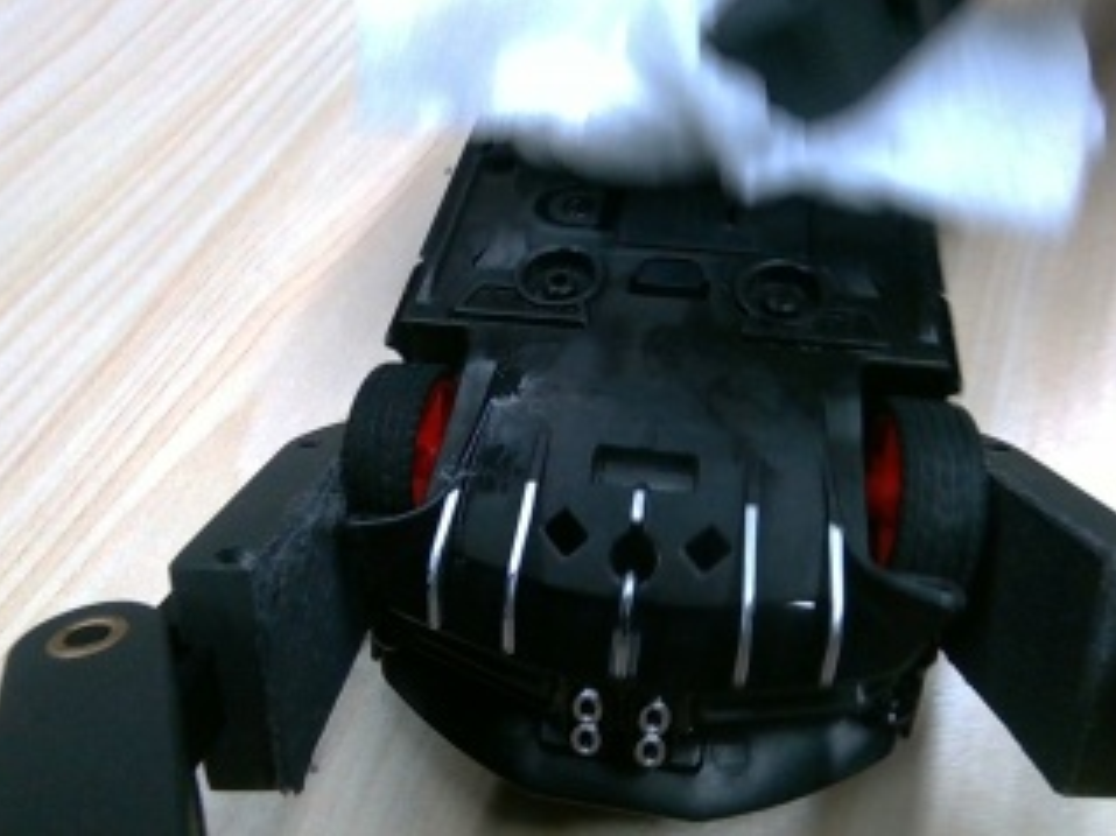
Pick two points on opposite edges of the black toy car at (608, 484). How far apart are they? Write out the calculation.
True size ≈ 6.5 cm
Edges: (344, 437), (977, 551)
Size in pixels = √((977 − 344)² + (551 − 437)²) = 643 px
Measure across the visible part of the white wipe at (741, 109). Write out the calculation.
True size ≈ 9.8 cm
Edges: (362, 98), (1100, 120)
Size in pixels = √((1100 − 362)² + (120 − 98)²) = 738 px
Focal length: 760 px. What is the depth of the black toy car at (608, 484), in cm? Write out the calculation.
Depth = focal length × true size / size in pixels = 760 × 6.5 / 643 = 7.7 cm
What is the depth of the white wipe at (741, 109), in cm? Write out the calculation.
Depth = focal length × true size / size in pixels = 760 × 9.8 / 738 = 10.1 cm
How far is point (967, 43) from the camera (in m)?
0.10
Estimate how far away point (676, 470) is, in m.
0.07
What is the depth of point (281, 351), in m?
0.14
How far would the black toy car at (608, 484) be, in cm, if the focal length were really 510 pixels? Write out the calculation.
Depth = focal length × true size / size in pixels = 510 × 6.5 / 643 = 5.2 cm
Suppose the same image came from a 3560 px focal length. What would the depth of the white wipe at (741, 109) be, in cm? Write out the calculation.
Depth = focal length × true size / size in pixels = 3560 × 9.8 / 738 = 47.3 cm
